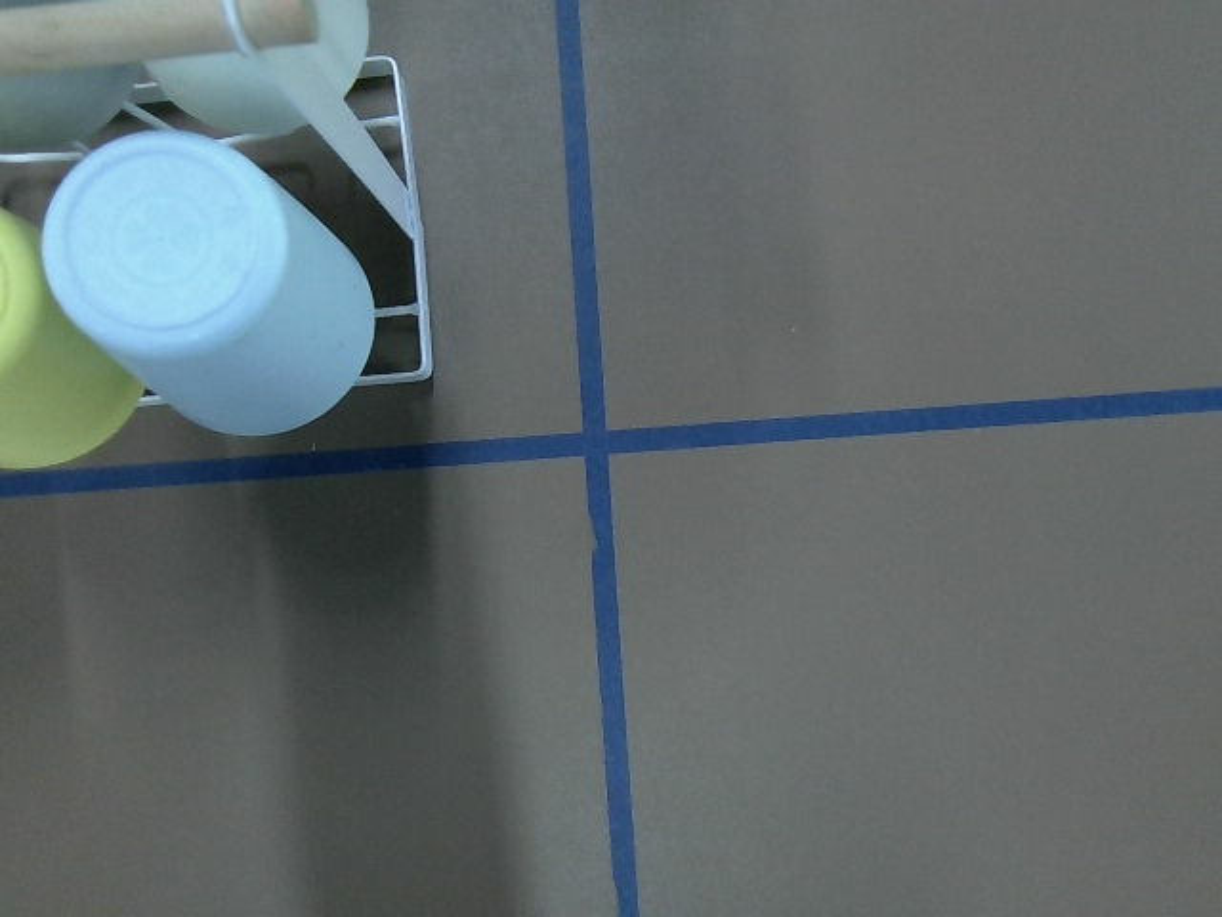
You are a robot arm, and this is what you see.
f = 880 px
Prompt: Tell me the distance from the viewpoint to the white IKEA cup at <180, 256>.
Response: about 21.0 cm

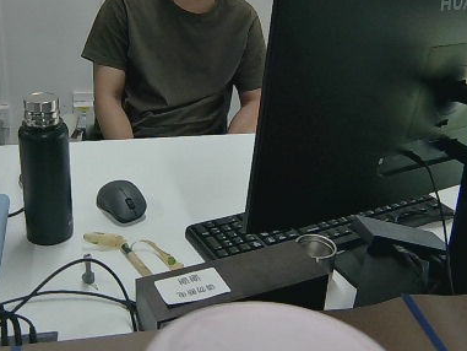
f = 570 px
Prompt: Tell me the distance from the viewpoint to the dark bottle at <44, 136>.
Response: about 79.7 cm

